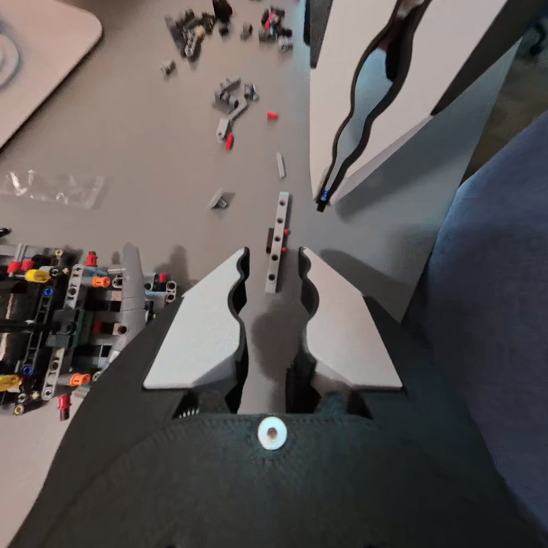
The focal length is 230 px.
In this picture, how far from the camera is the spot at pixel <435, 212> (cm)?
19.6 cm
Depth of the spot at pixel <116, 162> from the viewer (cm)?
21.3 cm
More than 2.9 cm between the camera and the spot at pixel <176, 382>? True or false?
true
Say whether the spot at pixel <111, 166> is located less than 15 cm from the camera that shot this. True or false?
false
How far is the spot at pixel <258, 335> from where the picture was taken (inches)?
6.9 in
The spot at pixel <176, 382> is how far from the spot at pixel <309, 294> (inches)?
2.4 in
